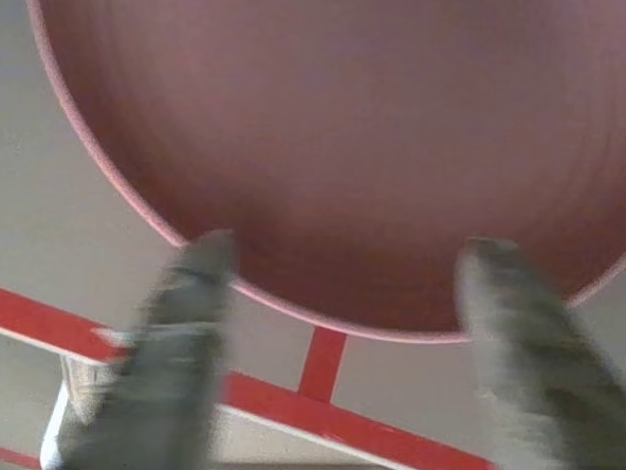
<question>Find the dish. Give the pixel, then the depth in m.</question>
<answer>(354, 100), 0.199 m</answer>
